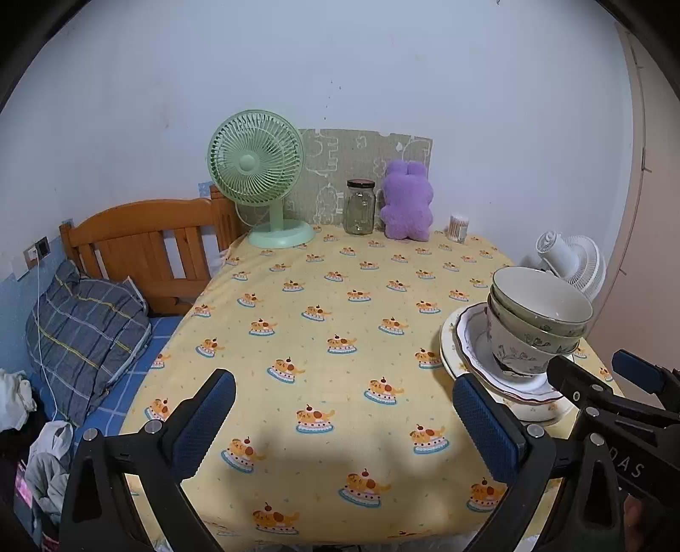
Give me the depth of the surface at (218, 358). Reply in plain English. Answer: Estimated at 30.2 centimetres.
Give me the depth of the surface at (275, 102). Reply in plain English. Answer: Estimated at 54.5 centimetres.
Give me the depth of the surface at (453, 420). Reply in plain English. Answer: Estimated at 23.8 centimetres.
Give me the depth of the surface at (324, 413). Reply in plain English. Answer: Estimated at 25.1 centimetres.
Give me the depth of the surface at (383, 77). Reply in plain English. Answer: Estimated at 51.4 centimetres.
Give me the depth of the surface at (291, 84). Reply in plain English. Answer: Estimated at 51.8 centimetres.
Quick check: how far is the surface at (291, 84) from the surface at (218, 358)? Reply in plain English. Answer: approx 68.4 centimetres
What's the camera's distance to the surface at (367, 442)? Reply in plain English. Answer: 22.2 centimetres.
